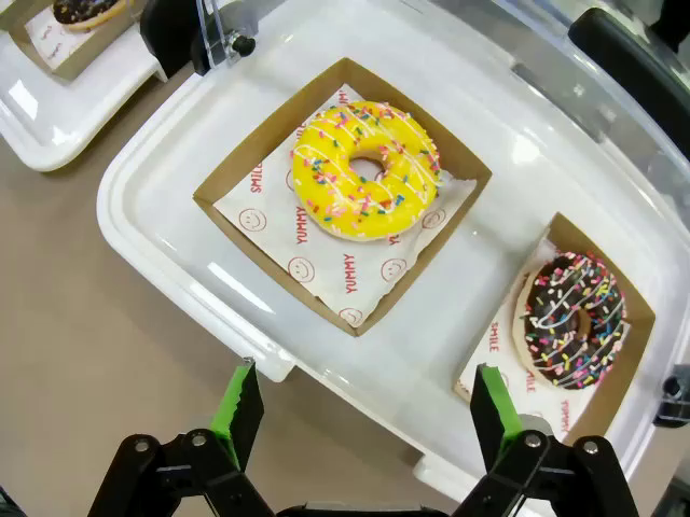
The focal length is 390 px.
distance camera point x=597, y=153
~28.1 centimetres.
Estimate the real-world distance between point x=527, y=359 and the sprinkled chocolate donut near x=574, y=320.
~4.0 centimetres.
Which is nearer to us in this shot, point x=527, y=359 or point x=208, y=487?
Point x=208, y=487.
